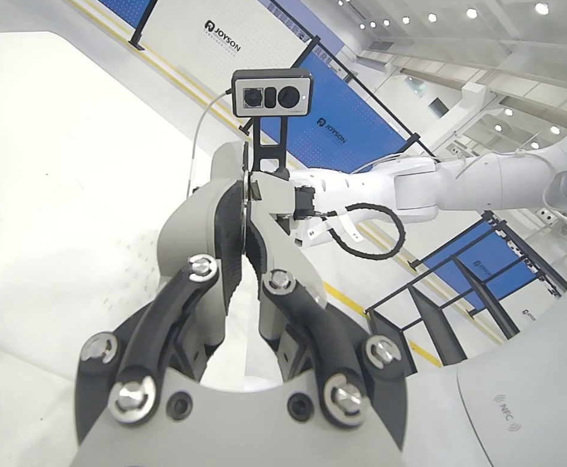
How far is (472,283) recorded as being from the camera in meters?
1.940

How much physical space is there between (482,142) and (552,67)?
188.7 centimetres

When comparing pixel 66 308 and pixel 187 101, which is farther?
pixel 187 101

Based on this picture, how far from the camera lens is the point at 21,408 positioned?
190mm

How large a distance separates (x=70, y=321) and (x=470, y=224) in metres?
4.852

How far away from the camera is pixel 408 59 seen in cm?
666.8

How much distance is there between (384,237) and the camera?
14.065 feet

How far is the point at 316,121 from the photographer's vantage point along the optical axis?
3.197 metres

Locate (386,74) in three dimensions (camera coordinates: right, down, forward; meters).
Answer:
(2.457, -3.758, 6.809)

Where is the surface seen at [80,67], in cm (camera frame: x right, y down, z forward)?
(-41.0, -33.7, 49.8)

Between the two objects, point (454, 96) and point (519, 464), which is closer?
point (519, 464)

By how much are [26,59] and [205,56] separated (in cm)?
282.2

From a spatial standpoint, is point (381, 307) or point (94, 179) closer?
point (94, 179)

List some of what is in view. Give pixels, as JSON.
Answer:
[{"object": "thin metal strip", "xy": [246, 178]}]

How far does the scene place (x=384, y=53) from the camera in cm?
692.2

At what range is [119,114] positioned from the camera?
0.502m

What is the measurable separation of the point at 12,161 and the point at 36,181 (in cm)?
3.6

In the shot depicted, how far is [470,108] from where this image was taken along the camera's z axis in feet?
17.558
